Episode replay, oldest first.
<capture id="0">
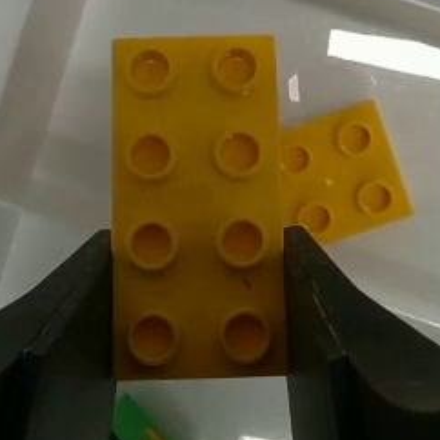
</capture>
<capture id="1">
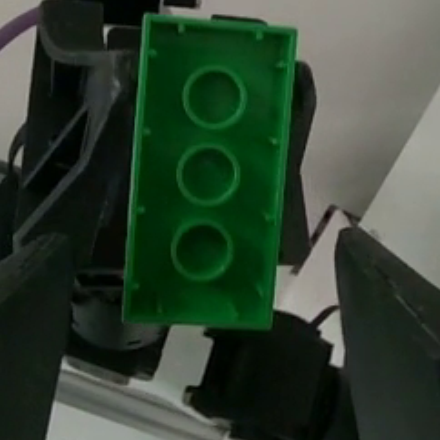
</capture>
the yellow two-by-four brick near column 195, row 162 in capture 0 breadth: 0.032m
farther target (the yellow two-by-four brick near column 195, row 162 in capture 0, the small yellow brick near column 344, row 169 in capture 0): the small yellow brick
